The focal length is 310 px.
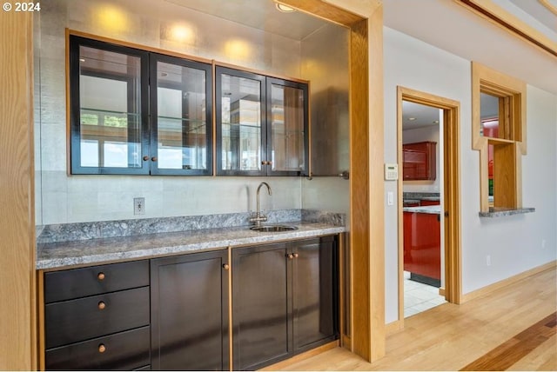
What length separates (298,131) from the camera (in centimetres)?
282

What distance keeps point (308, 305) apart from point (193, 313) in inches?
35.0

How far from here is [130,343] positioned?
168cm

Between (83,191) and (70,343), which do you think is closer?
(70,343)

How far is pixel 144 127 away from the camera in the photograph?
6.89 feet

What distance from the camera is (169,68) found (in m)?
2.19

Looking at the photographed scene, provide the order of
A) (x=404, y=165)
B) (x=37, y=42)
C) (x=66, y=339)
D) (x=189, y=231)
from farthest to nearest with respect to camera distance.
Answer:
(x=404, y=165) > (x=189, y=231) > (x=37, y=42) > (x=66, y=339)

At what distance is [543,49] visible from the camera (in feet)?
9.95

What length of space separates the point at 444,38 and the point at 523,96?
2138mm

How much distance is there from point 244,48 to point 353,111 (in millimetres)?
1149

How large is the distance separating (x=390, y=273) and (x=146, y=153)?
220 cm

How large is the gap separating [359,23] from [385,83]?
610 mm

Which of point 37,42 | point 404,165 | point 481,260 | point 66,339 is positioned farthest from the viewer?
point 404,165

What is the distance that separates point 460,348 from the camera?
94.2 inches

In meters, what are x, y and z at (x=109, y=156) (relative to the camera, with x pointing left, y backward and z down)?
(1.10, -2.01, -0.19)

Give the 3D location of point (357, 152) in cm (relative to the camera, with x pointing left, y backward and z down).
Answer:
(-59, -231, -25)

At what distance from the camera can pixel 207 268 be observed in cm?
191

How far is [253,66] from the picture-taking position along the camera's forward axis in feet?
9.03

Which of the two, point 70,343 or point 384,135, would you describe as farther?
point 384,135

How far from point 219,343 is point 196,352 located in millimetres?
149

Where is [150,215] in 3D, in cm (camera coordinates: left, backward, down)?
(95, -229, 22)

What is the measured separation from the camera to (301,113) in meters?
2.82
